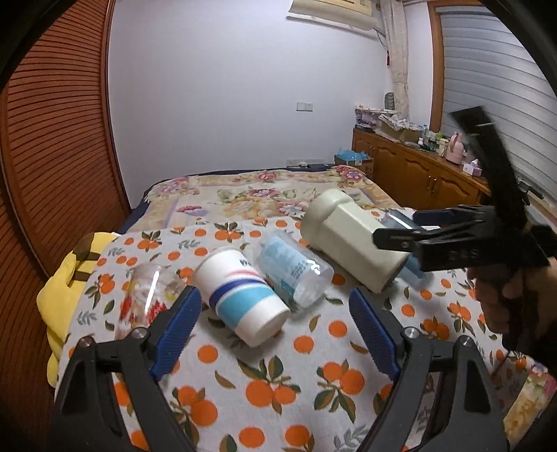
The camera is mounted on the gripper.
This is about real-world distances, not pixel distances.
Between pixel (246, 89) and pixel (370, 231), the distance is 1.972 meters.
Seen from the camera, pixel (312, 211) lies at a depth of 0.271 meters.
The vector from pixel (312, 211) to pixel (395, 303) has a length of 0.163 meters.
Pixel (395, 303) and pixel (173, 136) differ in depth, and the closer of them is pixel (395, 303).
